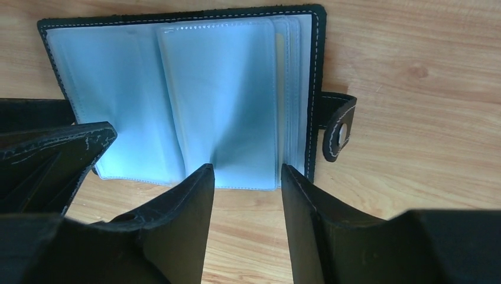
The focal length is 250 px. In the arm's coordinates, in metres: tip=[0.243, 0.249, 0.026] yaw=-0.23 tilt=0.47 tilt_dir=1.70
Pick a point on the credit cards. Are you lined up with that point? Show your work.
Credit cards: pixel (277, 83)
Going straight down, the gripper lands at: (239, 168)
Gap right in the image: about 0.021 m
Gap up in the image: about 0.051 m
Image right, in the arm's axes = (cos(yaw), sin(yaw)) = (cos(-0.23), sin(-0.23)) = (0.974, -0.228)
Image up, in the arm's axes = (-sin(yaw), cos(yaw)) = (0.228, 0.974)
Move = gap right * image right + gap up * image up = 0.021 * (0.974, -0.228) + 0.051 * (0.228, 0.974) = (0.032, 0.045) m
New position = tip + move = (0.243, 0.249) + (0.032, 0.045) = (0.275, 0.294) m
Distance to move = sqrt(0.032^2 + 0.045^2) = 0.055 m
Lined up (within 0.02 m)? 0.055 >= 0.02, so no
